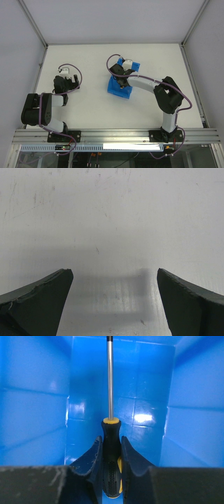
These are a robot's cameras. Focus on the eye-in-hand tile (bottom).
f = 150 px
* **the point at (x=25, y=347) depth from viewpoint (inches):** 3.9
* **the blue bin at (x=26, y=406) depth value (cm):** 10.9
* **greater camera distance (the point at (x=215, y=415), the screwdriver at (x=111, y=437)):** screwdriver at (x=111, y=437)
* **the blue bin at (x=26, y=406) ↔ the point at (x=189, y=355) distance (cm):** 15.1
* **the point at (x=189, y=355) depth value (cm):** 14.5
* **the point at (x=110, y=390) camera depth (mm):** 130
